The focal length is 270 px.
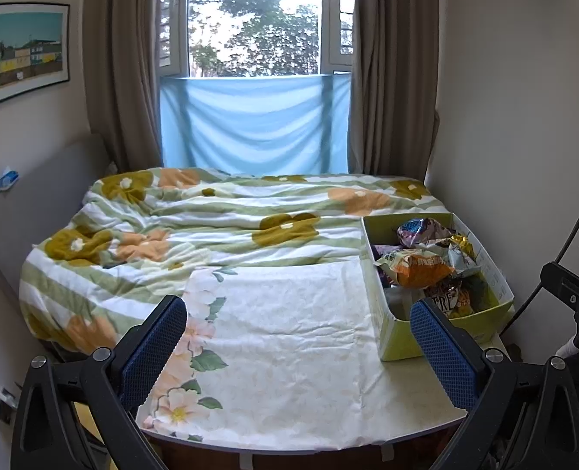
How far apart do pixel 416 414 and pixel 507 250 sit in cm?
93.0

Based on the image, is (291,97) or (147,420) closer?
(147,420)

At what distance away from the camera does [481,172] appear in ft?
3.339

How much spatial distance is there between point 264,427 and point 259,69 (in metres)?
1.738

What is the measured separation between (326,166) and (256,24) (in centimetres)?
108.6

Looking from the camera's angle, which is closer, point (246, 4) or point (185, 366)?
point (185, 366)

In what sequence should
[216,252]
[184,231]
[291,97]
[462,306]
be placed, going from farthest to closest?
[291,97] > [184,231] > [216,252] > [462,306]

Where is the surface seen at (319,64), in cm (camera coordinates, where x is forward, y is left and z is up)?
(142.8, -17.9, 107.6)

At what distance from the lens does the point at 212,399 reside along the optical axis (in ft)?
1.229

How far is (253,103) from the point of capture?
60.45 inches

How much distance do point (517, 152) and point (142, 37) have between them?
1.973m

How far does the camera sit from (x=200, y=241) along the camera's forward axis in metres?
1.046

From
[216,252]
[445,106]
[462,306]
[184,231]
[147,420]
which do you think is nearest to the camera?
[147,420]

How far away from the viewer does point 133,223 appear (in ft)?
3.651

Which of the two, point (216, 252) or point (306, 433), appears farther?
point (216, 252)

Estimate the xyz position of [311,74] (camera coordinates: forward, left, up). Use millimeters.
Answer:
(1472, -129, 1021)

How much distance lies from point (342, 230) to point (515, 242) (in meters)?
0.766

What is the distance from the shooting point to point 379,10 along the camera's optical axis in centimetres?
102.0

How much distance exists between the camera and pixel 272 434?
327 millimetres

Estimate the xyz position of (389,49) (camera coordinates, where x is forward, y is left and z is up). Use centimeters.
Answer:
(118.0, -56.5, 106.4)

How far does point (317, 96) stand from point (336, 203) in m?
0.804

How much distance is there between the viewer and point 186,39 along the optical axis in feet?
4.107

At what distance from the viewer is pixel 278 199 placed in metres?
1.265
